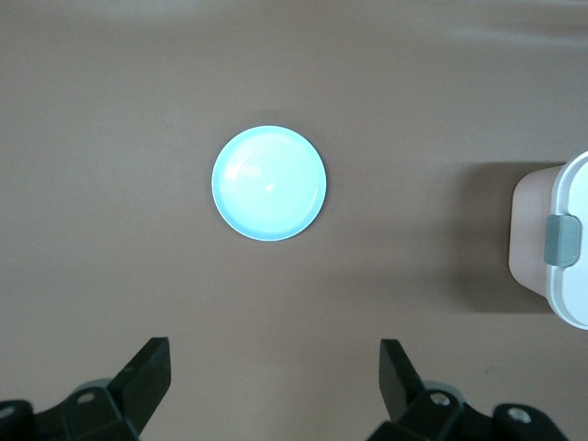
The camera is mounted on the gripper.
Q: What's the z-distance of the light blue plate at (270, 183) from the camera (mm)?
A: 588 millimeters
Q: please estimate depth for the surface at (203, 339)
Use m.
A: 0.620 meters
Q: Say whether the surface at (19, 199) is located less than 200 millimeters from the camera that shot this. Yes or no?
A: No
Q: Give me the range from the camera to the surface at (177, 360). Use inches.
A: 24.6 inches
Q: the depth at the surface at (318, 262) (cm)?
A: 60.6 centimeters
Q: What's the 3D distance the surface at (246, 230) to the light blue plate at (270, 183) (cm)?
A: 8.7 centimeters
